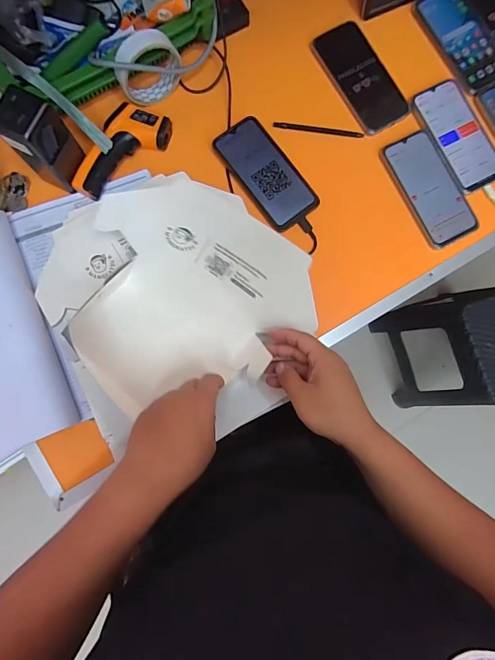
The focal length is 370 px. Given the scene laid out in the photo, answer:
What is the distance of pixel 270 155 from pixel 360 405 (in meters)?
0.369

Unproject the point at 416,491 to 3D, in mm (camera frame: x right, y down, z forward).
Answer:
(161, 153, 349)

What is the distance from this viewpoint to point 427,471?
368 mm

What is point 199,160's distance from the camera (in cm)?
52.6

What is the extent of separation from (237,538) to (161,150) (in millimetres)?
499

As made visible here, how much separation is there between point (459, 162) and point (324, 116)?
0.210 metres

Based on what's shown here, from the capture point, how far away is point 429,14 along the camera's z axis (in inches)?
22.32

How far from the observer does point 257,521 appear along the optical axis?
1.284ft

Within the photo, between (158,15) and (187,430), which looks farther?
(158,15)

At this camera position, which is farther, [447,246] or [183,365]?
[447,246]

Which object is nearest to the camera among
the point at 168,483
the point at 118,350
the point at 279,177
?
the point at 168,483

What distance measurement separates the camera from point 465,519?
13.31 inches

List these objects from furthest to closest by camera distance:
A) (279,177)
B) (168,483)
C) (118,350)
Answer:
(279,177)
(118,350)
(168,483)

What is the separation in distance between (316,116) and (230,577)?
1.972 ft

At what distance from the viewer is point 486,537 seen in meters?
0.330

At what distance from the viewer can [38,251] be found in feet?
1.615

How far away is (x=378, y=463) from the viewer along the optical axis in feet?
1.190

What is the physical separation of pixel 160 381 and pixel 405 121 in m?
0.517

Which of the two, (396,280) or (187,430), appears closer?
(187,430)

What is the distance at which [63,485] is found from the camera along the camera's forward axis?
47.7 cm

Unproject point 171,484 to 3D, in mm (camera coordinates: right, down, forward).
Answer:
(-67, 136, 324)

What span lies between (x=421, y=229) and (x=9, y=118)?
533mm

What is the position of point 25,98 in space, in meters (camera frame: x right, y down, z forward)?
(-0.240, -0.251, 0.398)
